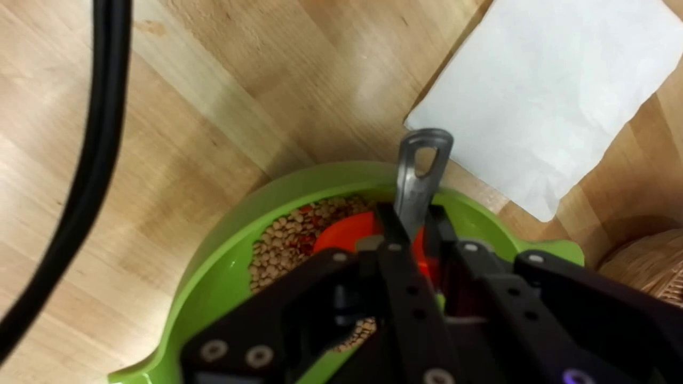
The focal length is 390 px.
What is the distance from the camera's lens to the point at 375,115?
240mm

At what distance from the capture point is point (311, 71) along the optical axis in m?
0.221

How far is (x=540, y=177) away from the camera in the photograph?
283 millimetres

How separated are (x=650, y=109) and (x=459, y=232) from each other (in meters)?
0.194

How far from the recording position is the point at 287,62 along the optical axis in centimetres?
21.7

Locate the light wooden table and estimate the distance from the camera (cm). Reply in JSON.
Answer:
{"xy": [214, 107], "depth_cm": 21.8}

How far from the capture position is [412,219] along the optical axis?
0.530 feet

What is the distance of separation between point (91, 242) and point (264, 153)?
0.379 feet

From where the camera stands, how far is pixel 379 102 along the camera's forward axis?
23.7 cm

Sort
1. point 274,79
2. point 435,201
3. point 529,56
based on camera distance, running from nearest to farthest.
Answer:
point 435,201 < point 274,79 < point 529,56

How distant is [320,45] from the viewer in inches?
8.56

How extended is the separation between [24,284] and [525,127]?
0.329 m

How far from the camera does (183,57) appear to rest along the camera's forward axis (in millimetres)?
205

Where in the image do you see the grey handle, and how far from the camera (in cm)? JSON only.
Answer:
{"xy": [417, 181], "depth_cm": 15.2}

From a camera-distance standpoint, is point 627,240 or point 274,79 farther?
point 627,240

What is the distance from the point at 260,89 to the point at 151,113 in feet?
0.196

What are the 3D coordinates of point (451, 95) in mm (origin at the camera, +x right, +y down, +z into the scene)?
(67, -60, 241)

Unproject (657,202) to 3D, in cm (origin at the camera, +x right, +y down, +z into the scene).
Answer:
(26.1, 0.9, 32.5)

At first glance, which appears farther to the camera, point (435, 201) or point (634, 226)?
point (634, 226)
